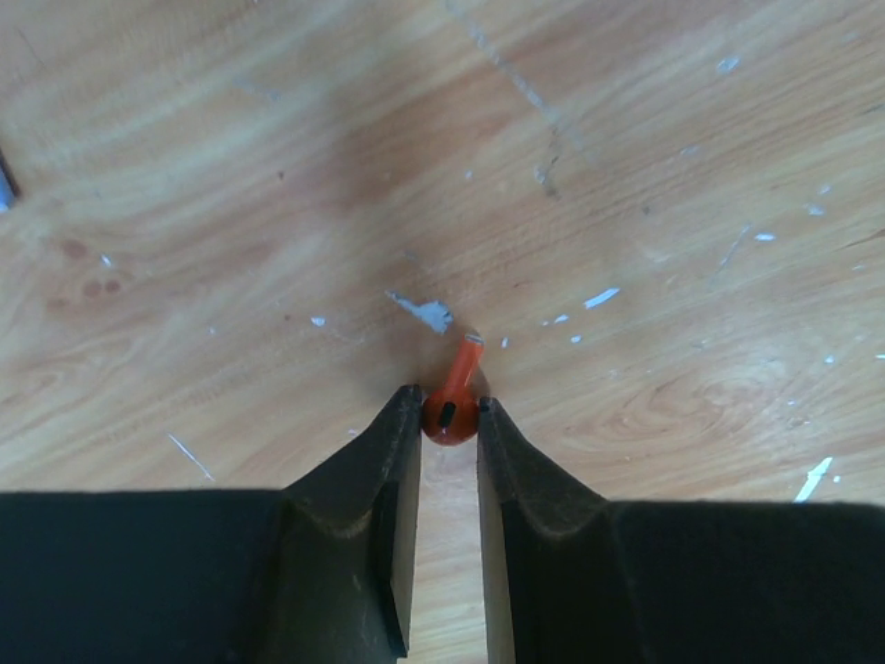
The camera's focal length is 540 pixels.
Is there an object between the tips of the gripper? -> Yes, a small object is between the gripper's tips.
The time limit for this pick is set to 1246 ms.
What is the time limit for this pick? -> The time limit for this pick is 1246 ms.
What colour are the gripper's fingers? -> The gripper's fingers are black.
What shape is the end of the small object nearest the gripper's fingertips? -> Round, like a ball
